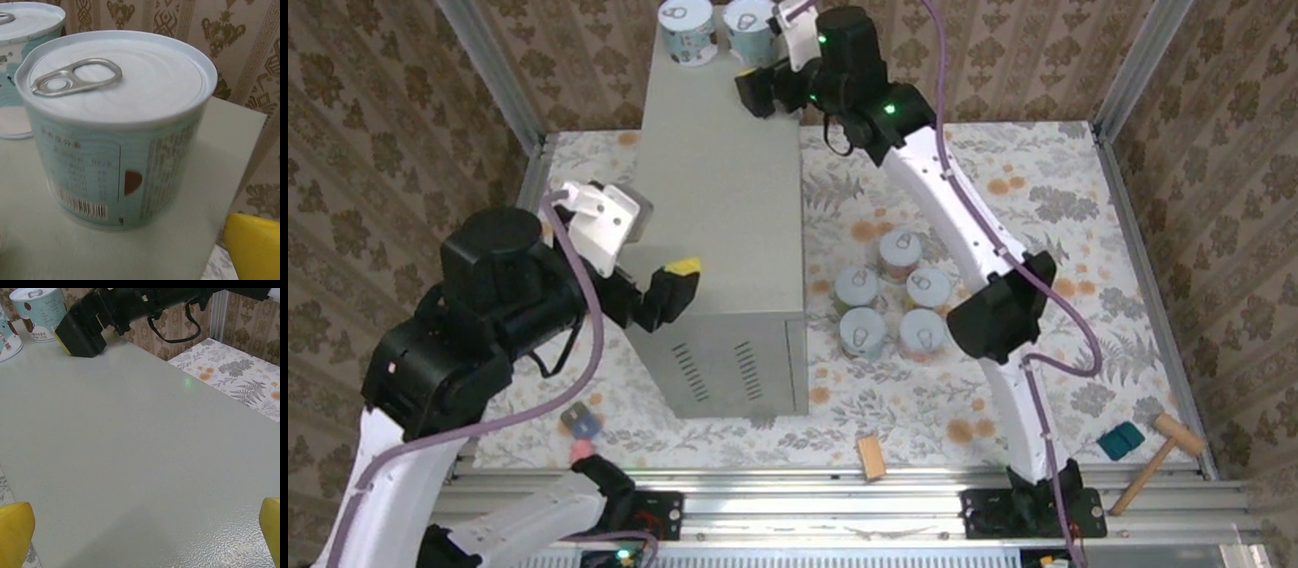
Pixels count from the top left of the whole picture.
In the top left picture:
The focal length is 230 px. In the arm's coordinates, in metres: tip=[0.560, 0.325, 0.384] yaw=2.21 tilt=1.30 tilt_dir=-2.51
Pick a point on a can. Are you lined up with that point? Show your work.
Can: pixel (119, 87)
Spot straight below the gripper: (111, 226)
Offset right in the picture: about 0.003 m
Offset up in the picture: about 0.023 m
Picture right, in the arm's axes = (cos(yaw), sin(yaw)) = (cos(2.21), sin(2.21)) = (-0.597, 0.803)
Picture up, in the arm's axes = (-sin(yaw), cos(yaw)) = (-0.803, -0.597)
Move = offset right * picture right + offset up * picture up = 0.003 * (-0.597, 0.803) + 0.023 * (-0.803, -0.597) = (-0.020, -0.011) m
Goal = tip + move = (0.560, 0.325) + (-0.020, -0.011) = (0.540, 0.314) m
Distance to move = sqrt((-0.020)^2 + (-0.011)^2) = 0.023 m
Lined up (within 0.02 m)? 0.023 >= 0.02, so no
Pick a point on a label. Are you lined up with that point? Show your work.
Label: pixel (90, 175)
Spot straight below the gripper: (111, 226)
Offset right in the picture: about -0.008 m
Offset up in the picture: about 0.005 m
Picture right, in the arm's axes = (cos(yaw), sin(yaw)) = (cos(2.21), sin(2.21)) = (-0.597, 0.803)
Picture up, in the arm's axes = (-sin(yaw), cos(yaw)) = (-0.803, -0.597)
Move = offset right * picture right + offset up * picture up = -0.008 * (-0.597, 0.803) + 0.005 * (-0.803, -0.597) = (0.001, -0.009) m
Goal = tip + move = (0.560, 0.325) + (0.001, -0.009) = (0.561, 0.316) m
Distance to move = sqrt(0.001^2 + (-0.009)^2) = 0.009 m
Lined up (within 0.02 m)? 0.009 < 0.02, so yes
